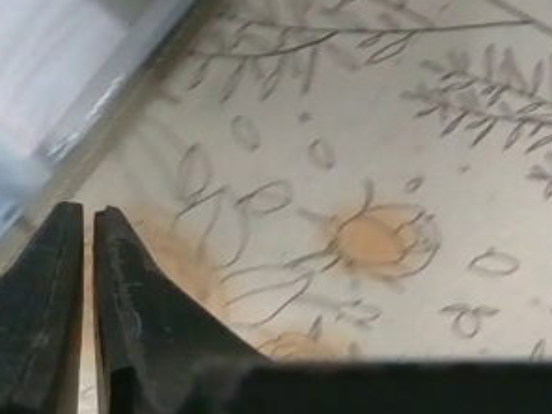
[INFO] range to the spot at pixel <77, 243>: 12 cm
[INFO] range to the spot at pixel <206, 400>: 3 cm
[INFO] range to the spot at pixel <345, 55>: 16 cm
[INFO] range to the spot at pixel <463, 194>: 17 cm
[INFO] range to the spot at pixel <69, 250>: 11 cm
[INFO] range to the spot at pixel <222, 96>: 16 cm
